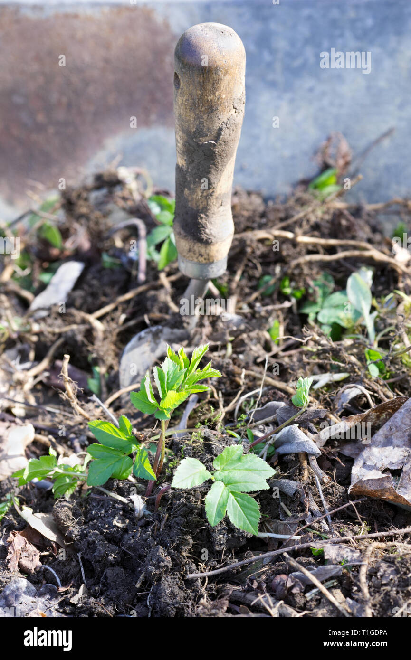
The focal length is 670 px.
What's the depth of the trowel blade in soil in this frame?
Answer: 14.7 in, roughly.
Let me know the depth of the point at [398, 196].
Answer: That's 18.8 in.
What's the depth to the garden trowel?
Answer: Around 11.4 in.
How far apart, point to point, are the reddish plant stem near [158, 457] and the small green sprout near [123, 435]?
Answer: Around 0.7 in.
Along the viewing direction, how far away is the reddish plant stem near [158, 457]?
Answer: It's roughly 11.5 in from the lens.
